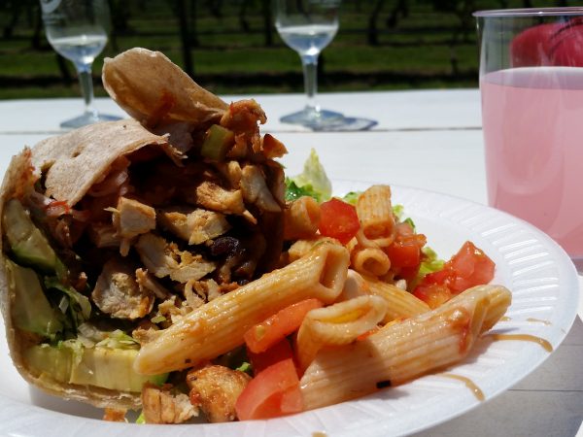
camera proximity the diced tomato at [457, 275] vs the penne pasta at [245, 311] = the penne pasta
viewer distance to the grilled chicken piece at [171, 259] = 25 centimetres
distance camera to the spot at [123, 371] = 24 centimetres
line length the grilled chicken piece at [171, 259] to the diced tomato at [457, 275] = 8 centimetres
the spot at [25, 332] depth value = 24 centimetres
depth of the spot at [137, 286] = 25 centimetres
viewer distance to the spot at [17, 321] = 24 centimetres
